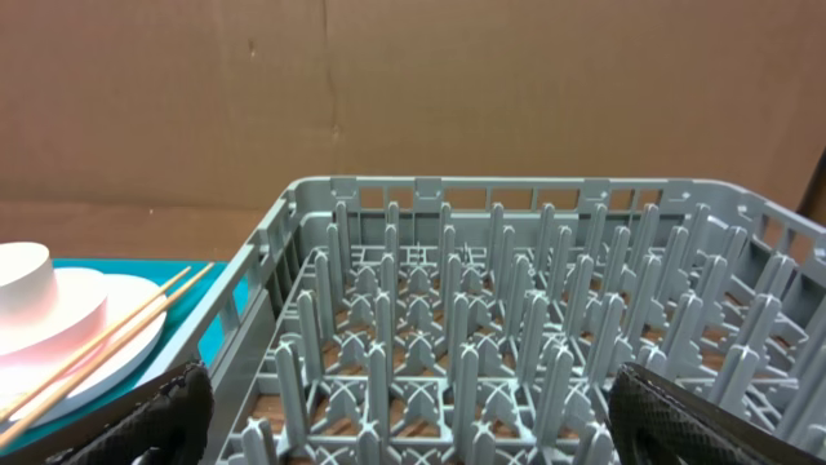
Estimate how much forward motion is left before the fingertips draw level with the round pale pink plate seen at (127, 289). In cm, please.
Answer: 26.4 centimeters
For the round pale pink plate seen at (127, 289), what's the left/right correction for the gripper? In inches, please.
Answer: left: 10.7 inches
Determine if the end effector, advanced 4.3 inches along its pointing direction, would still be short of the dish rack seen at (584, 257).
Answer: yes
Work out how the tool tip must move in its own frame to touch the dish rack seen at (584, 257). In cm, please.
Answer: right: 14.1 centimeters, down: 9.0 centimeters and forward: 23.0 centimeters
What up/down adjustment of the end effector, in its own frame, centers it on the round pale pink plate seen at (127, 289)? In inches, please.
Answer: down: 5.7 inches
